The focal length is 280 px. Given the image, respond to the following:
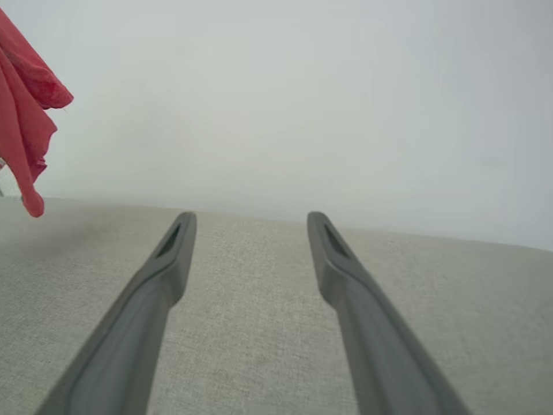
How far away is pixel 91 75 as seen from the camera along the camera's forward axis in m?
0.531

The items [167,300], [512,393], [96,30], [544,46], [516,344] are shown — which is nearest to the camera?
[167,300]

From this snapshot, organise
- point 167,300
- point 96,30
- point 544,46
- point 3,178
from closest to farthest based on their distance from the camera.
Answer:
point 167,300, point 544,46, point 96,30, point 3,178

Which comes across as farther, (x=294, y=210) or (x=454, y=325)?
(x=294, y=210)

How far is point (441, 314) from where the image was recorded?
0.285 m

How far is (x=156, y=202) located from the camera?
646mm

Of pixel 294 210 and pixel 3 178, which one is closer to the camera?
pixel 294 210

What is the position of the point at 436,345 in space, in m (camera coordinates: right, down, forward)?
(0.138, 0.119, 0.254)

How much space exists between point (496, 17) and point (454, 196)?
28.4 cm

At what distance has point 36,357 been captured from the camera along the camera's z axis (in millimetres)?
218

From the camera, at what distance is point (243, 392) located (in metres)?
0.209

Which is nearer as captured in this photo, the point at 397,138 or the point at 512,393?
the point at 512,393

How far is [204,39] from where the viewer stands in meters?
0.475

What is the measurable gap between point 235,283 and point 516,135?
509 millimetres

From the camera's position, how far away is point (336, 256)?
8.7 centimetres

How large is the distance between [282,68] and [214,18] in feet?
0.464

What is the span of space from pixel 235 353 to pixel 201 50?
48.2cm

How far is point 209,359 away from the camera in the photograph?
0.229 meters

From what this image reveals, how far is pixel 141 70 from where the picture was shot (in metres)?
0.513

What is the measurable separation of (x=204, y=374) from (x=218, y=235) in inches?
7.83

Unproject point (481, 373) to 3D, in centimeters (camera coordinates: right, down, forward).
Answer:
(16.3, 13.3, 23.4)

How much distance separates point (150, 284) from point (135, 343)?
0.016 meters

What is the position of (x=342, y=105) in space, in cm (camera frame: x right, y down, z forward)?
(11.2, -17.5, 49.3)
